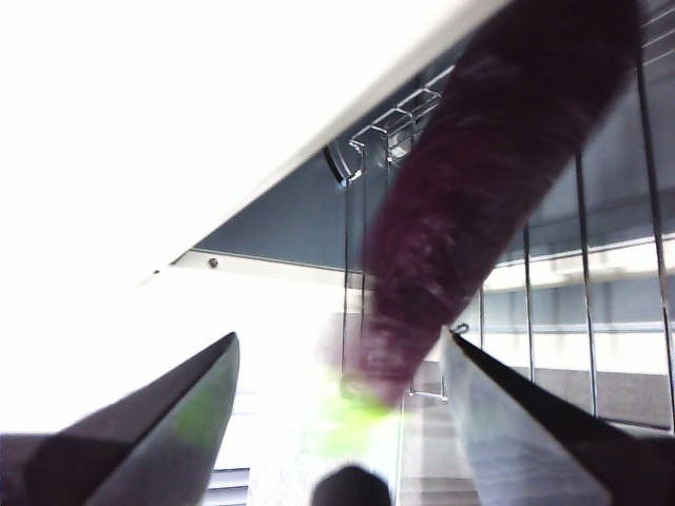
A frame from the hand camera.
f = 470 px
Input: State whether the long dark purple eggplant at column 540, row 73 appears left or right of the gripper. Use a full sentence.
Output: Relative to the gripper, the long dark purple eggplant at column 540, row 73 is on the right.
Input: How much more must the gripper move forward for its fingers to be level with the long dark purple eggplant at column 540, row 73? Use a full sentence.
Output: The remaining forward travel before the fingers are even with the long dark purple eggplant at column 540, row 73 is 22 mm.
